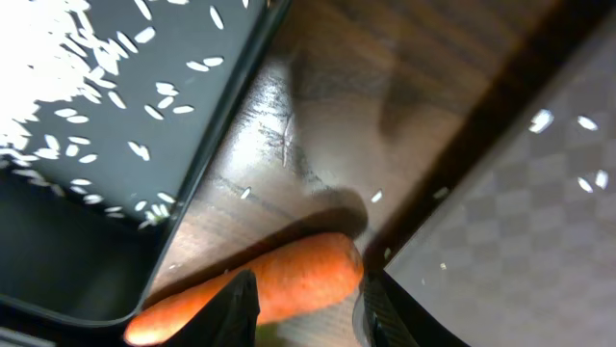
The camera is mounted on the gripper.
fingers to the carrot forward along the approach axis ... 20 millimetres
